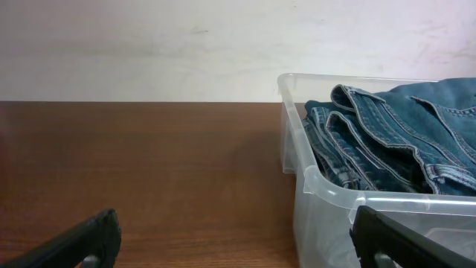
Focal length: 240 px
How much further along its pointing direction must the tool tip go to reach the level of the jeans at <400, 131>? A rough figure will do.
18 cm
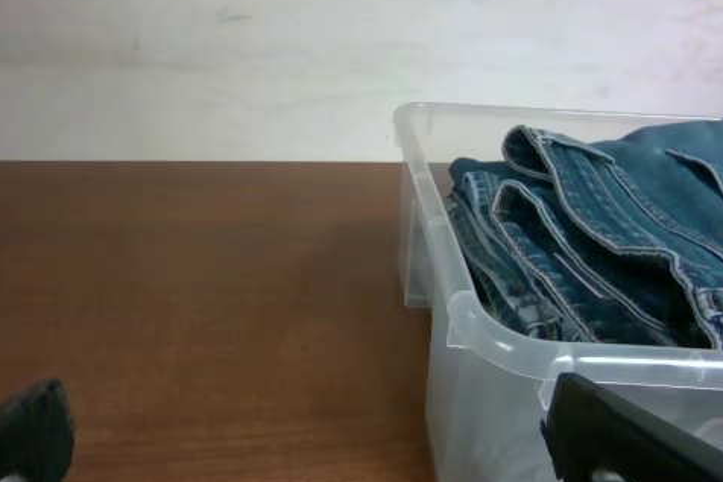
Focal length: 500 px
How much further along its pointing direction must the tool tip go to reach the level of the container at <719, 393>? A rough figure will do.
5 cm
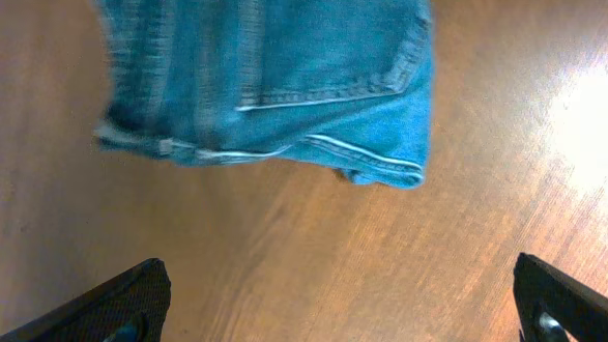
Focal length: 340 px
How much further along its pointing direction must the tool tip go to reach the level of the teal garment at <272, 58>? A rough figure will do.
20 cm
